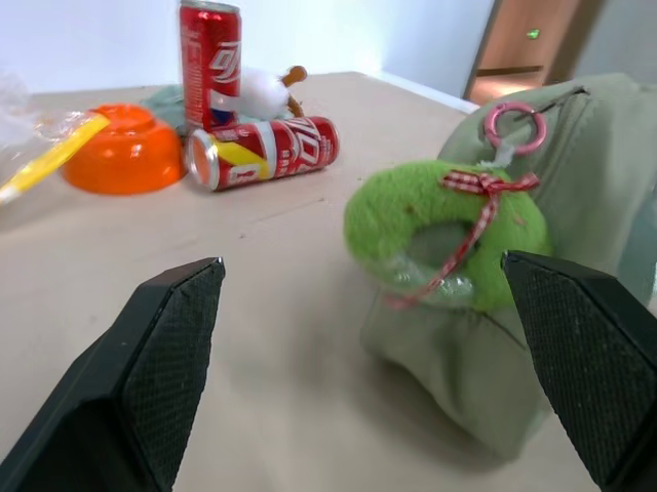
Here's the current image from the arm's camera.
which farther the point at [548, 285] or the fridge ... not in this picture
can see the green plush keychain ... yes
